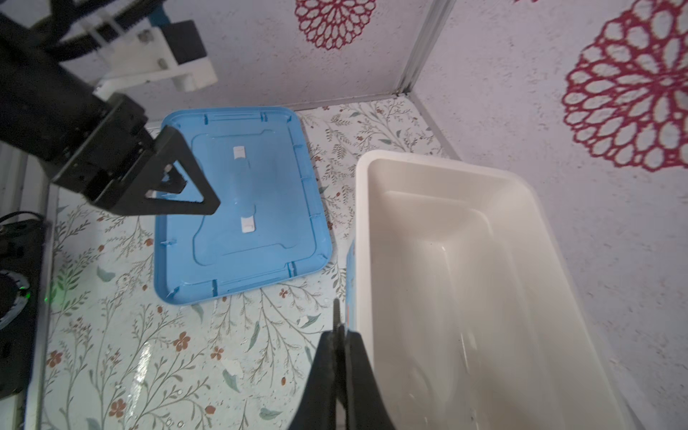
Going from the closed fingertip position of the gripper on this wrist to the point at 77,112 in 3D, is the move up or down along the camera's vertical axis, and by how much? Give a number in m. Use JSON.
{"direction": "up", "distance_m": 0.107}

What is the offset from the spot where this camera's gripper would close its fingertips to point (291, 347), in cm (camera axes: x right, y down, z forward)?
(-6.7, 12.5, 23.2)

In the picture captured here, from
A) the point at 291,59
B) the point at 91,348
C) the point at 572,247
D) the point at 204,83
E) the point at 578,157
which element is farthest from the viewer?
the point at 291,59

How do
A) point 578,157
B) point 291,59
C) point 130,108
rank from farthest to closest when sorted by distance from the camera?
point 291,59 > point 578,157 > point 130,108

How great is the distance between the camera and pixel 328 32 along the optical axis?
0.501 metres

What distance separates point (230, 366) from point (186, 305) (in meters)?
0.094

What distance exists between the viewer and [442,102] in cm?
60.5

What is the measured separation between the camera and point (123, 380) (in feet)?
0.911

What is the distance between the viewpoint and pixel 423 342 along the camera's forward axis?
1.191ft

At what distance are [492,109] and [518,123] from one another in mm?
61

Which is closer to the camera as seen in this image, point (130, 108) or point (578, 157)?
point (130, 108)

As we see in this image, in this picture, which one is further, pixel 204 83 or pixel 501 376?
pixel 501 376

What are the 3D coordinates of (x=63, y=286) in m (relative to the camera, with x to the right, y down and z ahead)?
(-0.355, 0.092, 0.306)

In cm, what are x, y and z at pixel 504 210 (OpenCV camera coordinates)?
(22.5, 0.1, 33.1)

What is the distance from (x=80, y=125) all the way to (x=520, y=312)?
442mm

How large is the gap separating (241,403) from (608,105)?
2.059 ft

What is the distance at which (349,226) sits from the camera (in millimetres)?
427

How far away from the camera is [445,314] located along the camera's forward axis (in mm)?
390

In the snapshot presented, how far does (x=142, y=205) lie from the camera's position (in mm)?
170

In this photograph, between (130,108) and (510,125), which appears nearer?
(130,108)

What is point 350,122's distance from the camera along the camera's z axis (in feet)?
1.793

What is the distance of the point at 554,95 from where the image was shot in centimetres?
40.4

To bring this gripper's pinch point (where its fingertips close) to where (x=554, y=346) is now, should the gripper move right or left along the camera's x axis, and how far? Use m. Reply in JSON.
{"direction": "right", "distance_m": 0.226}

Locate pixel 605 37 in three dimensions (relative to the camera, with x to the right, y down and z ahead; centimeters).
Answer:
(37.1, -22.6, 33.8)

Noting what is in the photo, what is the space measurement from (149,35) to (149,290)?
0.947 feet

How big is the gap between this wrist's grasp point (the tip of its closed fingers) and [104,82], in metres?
0.227

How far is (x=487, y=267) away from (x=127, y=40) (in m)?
0.450
